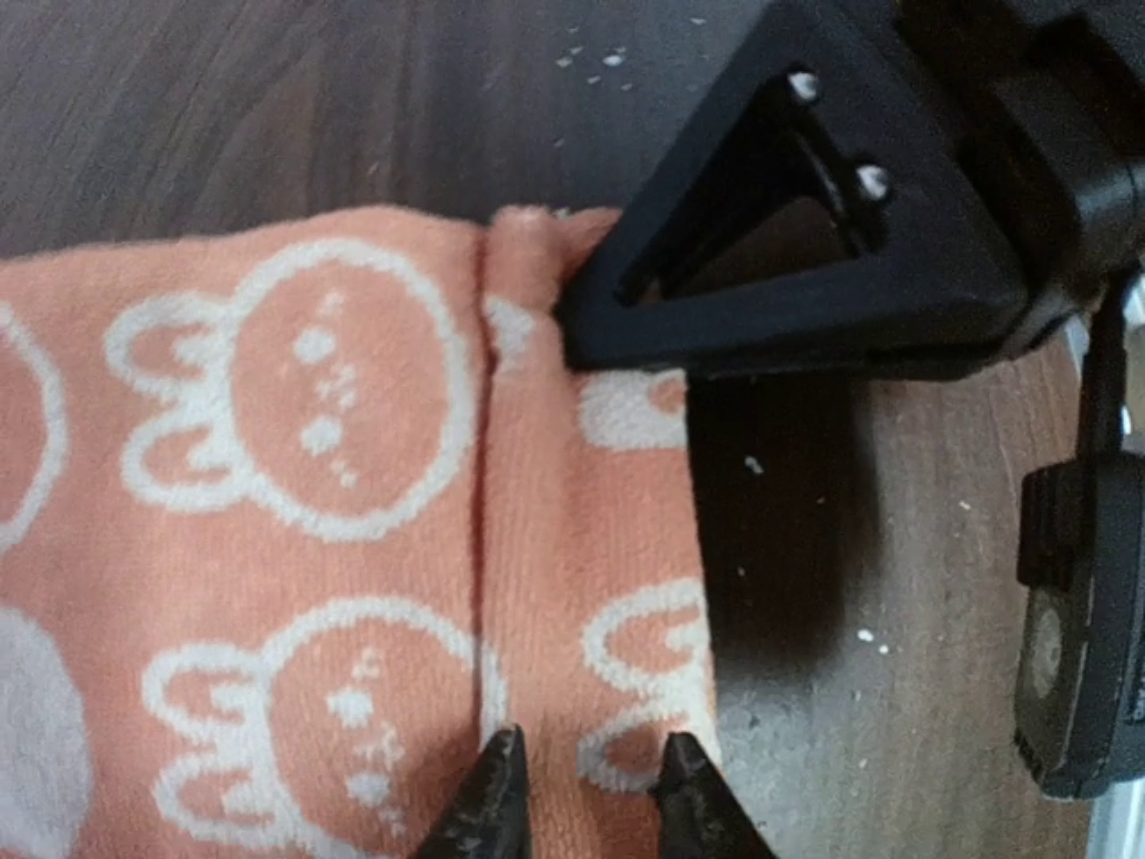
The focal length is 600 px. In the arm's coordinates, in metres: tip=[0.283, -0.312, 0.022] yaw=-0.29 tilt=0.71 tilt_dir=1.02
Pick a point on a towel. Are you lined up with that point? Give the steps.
Towel: pixel (328, 528)
Going straight down, the gripper lands at: (590, 755)
Gap right in the picture ≈ -0.047 m
Gap up in the picture ≈ 0.038 m
Picture right, in the arm's axes = (cos(yaw), sin(yaw)) = (cos(-0.29), sin(-0.29)) = (0.958, -0.286)
Picture up, in the arm's axes = (-sin(yaw), cos(yaw)) = (0.286, 0.958)
Move = gap right × picture right + gap up × picture up = -0.047 × (0.958, -0.286) + 0.038 × (0.286, 0.958) = (-0.034, 0.050) m
New position = tip + move = (0.283, -0.312) + (-0.034, 0.050) = (0.249, -0.262) m
Length of the move = √((-0.034)² + 0.050²) = 0.060 m
Lined up (within 0.02 m)? 0.060 ≥ 0.02, so no
